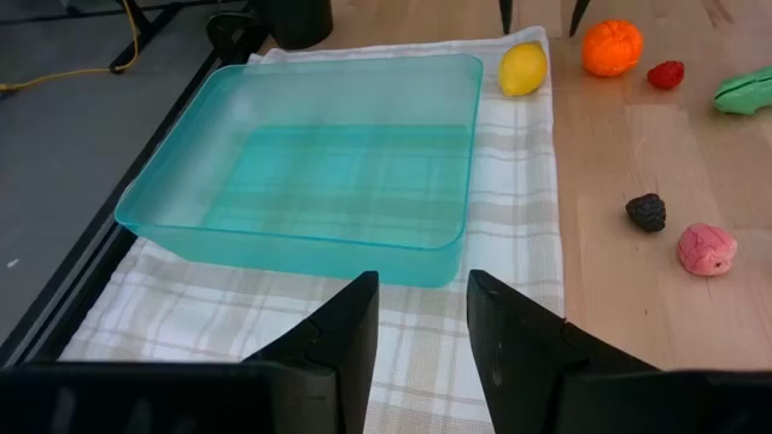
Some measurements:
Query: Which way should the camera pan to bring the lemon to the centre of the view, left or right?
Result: right
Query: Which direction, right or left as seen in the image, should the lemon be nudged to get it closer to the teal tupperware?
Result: left
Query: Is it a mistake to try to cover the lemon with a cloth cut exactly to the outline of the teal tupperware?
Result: no
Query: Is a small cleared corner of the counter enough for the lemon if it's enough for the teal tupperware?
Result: yes
